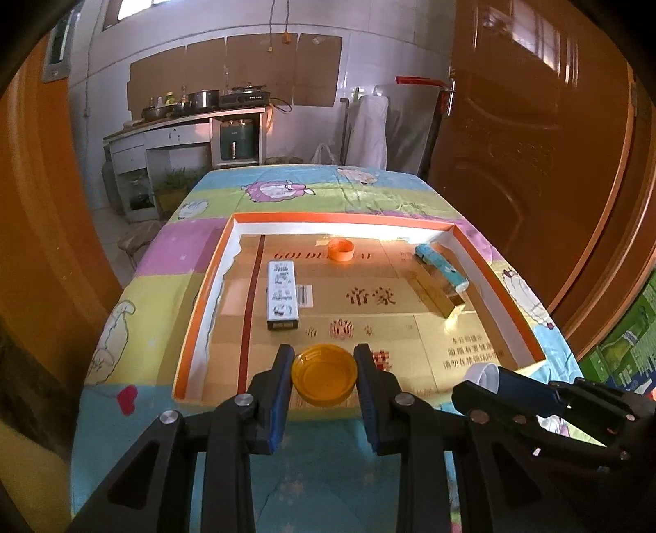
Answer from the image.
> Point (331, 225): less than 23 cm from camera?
No.
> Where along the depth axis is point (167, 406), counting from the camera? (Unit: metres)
0.141 m.
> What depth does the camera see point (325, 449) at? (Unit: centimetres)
13.9 cm.
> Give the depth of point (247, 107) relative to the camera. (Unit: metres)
1.168 m.
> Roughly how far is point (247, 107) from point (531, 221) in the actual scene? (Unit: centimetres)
150.9 cm.
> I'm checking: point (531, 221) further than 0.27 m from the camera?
Yes.
